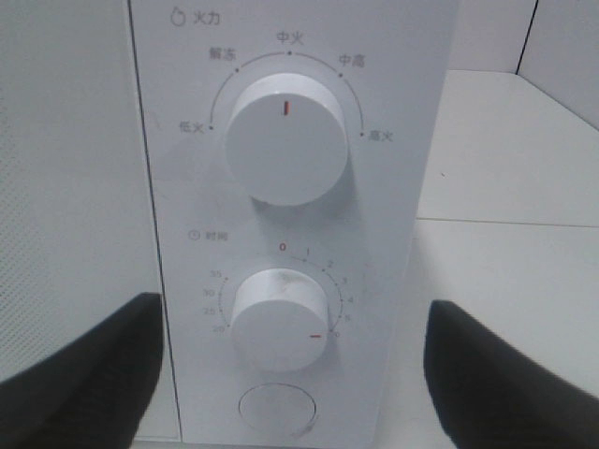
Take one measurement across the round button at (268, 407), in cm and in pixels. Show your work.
Real size ≈ 3.5 cm
Opposite edges: (239, 403), (314, 415)
Size in the image = sqrt((314 - 239)^2 + (415 - 403)^2) = 76 px
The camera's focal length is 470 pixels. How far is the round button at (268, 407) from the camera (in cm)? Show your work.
Depth = focal length * real size / size in the image = 470 * 3.5 / 76 = 21.6 cm
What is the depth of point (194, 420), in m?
0.218
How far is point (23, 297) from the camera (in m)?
0.183
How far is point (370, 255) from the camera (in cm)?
17.2
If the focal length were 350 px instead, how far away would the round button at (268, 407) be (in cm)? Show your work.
Depth = focal length * real size / size in the image = 350 * 3.5 / 76 = 16.1 cm
